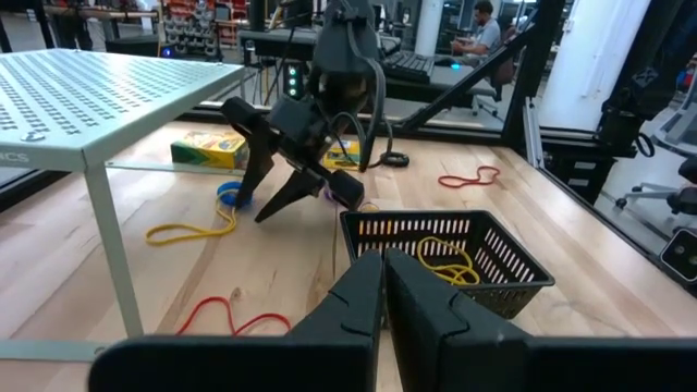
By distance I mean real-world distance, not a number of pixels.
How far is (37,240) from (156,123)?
8.92 inches

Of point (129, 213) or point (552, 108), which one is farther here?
point (552, 108)

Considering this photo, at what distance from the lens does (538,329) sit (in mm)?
299

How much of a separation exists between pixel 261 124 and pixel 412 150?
0.36 m

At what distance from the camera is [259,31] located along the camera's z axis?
1.18 meters

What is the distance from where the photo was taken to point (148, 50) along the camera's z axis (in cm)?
430.8

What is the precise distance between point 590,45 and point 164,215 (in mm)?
4111

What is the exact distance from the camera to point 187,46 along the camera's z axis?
4.23 metres

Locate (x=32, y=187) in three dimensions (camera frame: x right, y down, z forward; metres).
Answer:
(-0.384, -0.014, 0.419)

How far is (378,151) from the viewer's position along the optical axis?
666 millimetres

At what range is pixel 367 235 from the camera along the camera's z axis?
348 millimetres

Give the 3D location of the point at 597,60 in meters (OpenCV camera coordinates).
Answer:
(2.330, -1.319, 3.308)

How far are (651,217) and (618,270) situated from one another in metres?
3.12

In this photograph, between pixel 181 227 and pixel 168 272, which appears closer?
pixel 168 272

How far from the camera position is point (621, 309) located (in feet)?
1.08

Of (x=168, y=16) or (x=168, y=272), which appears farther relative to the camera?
(x=168, y=16)

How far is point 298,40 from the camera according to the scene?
1.13 metres
